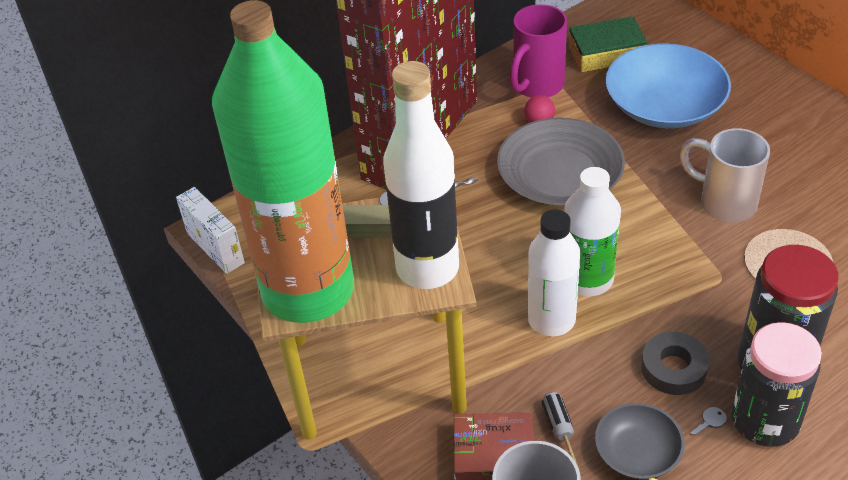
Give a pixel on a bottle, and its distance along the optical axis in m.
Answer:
(594, 230), 1.192 m

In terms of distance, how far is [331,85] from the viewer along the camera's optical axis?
1.783 m

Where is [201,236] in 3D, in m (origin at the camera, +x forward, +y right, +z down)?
(1.327, -0.261, -0.004)

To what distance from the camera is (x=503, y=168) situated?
138.9 cm

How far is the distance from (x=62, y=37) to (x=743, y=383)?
926 mm

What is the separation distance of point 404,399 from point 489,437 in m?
0.113

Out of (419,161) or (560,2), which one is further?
(560,2)

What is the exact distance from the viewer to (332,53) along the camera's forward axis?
1.744 metres

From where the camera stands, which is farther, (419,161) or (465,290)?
(465,290)

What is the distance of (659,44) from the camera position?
59.18 inches

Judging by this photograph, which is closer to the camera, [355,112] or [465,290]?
[465,290]

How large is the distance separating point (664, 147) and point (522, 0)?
2.032 ft

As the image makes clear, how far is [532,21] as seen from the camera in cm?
149.2

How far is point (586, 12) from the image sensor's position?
1.627 meters

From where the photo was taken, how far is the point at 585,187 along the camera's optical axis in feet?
3.847

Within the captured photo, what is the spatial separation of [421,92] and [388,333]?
42.1cm

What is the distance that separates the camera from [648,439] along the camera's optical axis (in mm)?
1138

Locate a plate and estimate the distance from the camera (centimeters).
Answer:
(557,158), 142.0 centimeters

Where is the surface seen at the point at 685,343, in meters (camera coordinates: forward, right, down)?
(1.197, 0.277, 0.109)
